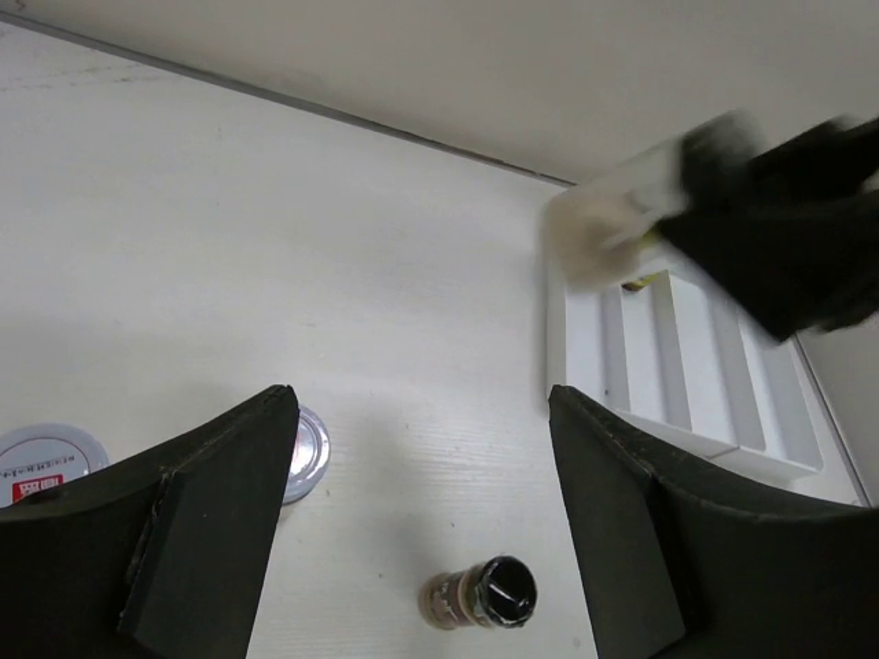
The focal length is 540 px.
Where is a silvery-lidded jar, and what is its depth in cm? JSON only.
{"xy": [309, 451], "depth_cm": 32.9}
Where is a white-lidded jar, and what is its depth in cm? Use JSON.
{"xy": [48, 460], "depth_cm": 27.2}
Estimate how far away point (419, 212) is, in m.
0.60
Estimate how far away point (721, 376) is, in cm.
67.2
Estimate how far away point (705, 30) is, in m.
0.58
